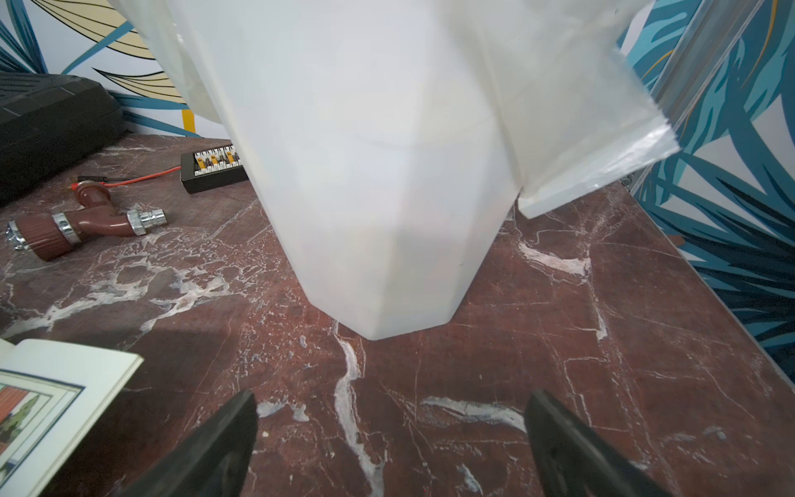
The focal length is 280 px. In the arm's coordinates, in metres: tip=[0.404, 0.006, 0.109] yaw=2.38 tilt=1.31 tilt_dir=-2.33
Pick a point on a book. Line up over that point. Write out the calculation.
Book: pixel (62, 382)
Where the gripper would land: (389, 475)
Error right in the picture: about -0.161 m
Error up in the picture: about 0.022 m
Picture right, in the arm's axes = (cos(yaw), sin(yaw)) = (cos(2.38), sin(2.38)) = (-0.724, 0.690)
Picture up, in the arm's axes = (-sin(yaw), cos(yaw)) = (-0.690, -0.724)
Move = error right * picture right + error up * picture up = -0.161 * (-0.724, 0.690) + 0.022 * (-0.690, -0.724) = (0.101, -0.127) m
Goal = tip + move = (0.404, 0.006) + (0.101, -0.127) = (0.505, -0.121) m
Length of the move = sqrt(0.101^2 + (-0.127)^2) = 0.162 m
Lined up already (within 0.02 m)? 0.162 >= 0.02, so no
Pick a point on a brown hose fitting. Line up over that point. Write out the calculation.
Brown hose fitting: pixel (103, 220)
Where the gripper would land: (389, 475)
Error right in the picture: about -0.282 m
Error up in the picture: about 0.176 m
Picture right, in the arm's axes = (cos(yaw), sin(yaw)) = (cos(2.38), sin(2.38)) = (-0.724, 0.690)
Picture up, in the arm's axes = (-sin(yaw), cos(yaw)) = (-0.690, -0.724)
Move = error right * picture right + error up * picture up = -0.282 * (-0.724, 0.690) + 0.176 * (-0.690, -0.724) = (0.083, -0.322) m
Goal = tip + move = (0.404, 0.006) + (0.083, -0.322) = (0.487, -0.316) m
Length of the move = sqrt(0.083^2 + (-0.322)^2) = 0.333 m
Lined up already (within 0.02 m)? 0.333 >= 0.02, so no
